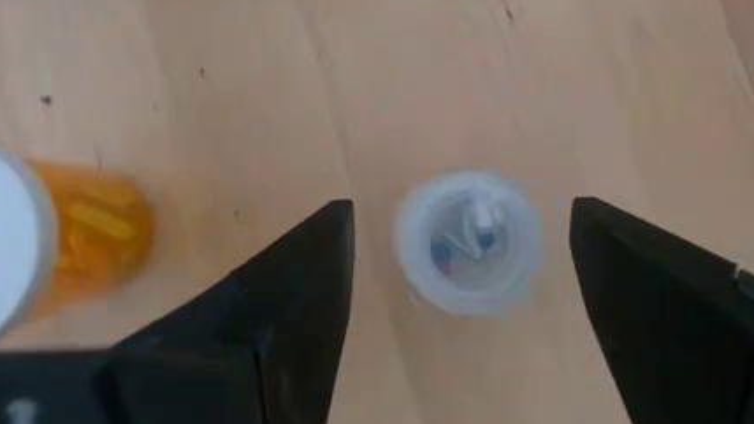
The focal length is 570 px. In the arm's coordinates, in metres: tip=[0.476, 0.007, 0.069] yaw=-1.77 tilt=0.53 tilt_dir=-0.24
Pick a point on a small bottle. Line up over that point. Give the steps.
Small bottle: pixel (470, 224)
Spot straight below the gripper: (462, 229)
Offset right in the image ≈ 0.002 m
Offset up in the image ≈ 0.000 m
Image right, in the arm's axes = (cos(yaw), sin(yaw)) = (cos(-1.77), sin(-1.77)) = (-0.198, -0.980)
Image up, in the arm's axes = (-sin(yaw), cos(yaw)) = (0.980, -0.198)
Move = offset right × image right + offset up × image up = 0.002 × (-0.198, -0.980) + 0.000 × (0.980, -0.198) = (0.000, -0.002) m
New position = tip + move = (0.476, 0.007) + (0.000, -0.002) = (0.476, 0.005) m
Distance to move = √(0.000² + (-0.002)²) = 0.002 m
Already lined up (within 0.02 m)? 0.002 < 0.02, so yes
